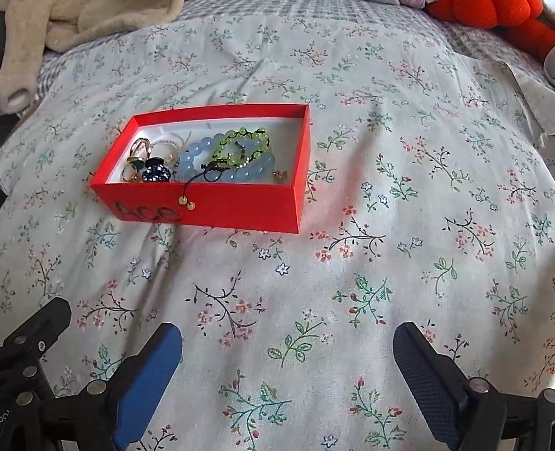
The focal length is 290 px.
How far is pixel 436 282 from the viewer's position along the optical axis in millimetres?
198

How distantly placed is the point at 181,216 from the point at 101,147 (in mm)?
201

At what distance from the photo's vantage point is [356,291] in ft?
0.661

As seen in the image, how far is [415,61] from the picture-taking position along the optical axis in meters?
0.374

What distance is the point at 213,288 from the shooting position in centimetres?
21.0

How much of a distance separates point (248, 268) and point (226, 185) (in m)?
0.066

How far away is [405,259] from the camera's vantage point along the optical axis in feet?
0.691

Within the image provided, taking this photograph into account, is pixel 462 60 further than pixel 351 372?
Yes

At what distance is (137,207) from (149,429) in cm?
17.9

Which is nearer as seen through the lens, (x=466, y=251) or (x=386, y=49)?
(x=466, y=251)

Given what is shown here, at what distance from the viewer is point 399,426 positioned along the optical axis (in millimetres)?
143

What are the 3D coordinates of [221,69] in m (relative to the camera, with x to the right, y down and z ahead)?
(-0.094, -0.260, 0.426)

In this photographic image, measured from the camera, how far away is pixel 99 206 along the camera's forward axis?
0.270m

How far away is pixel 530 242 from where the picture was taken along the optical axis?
201mm

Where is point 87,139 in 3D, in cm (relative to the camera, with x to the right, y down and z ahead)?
(-27.2, -12.8, 33.8)

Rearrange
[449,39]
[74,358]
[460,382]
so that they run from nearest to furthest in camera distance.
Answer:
[460,382] → [74,358] → [449,39]

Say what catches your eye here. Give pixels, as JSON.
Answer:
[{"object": "orange pumpkin plush", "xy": [495, 0]}, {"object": "beige fleece garment", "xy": [77, 5]}]

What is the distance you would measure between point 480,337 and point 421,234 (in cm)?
10.0
